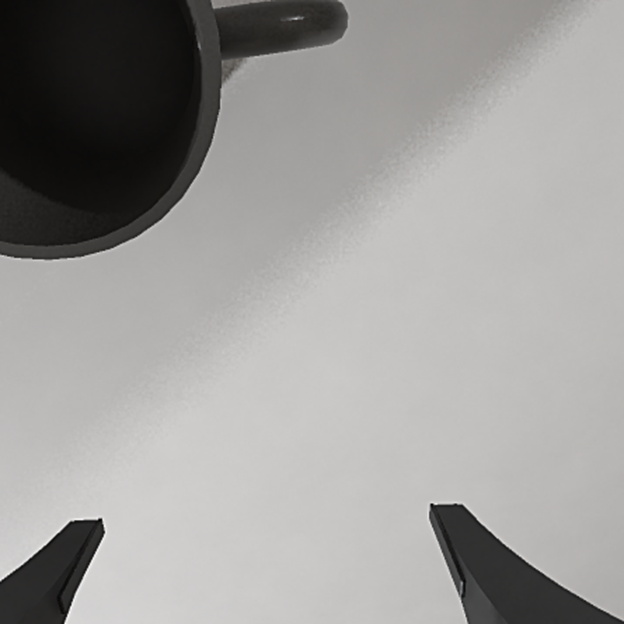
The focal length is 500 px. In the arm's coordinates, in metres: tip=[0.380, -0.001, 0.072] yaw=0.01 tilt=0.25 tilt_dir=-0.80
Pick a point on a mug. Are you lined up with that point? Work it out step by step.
Mug: pixel (45, 110)
Where the gripper would land: (224, 295)
Offset right in the picture ≈ -0.055 m
Offset up in the picture ≈ 0.082 m
Picture right, in the arm's axes = (cos(yaw), sin(yaw)) = (cos(0.01), sin(0.01)) = (1.000, 0.010)
Picture up, in the arm's axes = (-sin(yaw), cos(yaw)) = (-0.010, 1.000)
Move = offset right · picture right + offset up · picture up = -0.055 · (1.000, 0.010) + 0.082 · (-0.010, 1.000) = (-0.056, 0.081) m
New position = tip + move = (0.380, -0.001) + (-0.056, 0.081) = (0.324, 0.080) m
Distance to move = √((-0.056)² + 0.081²) = 0.098 m
Lined up (within 0.02 m)? 0.098 ≥ 0.02, so no
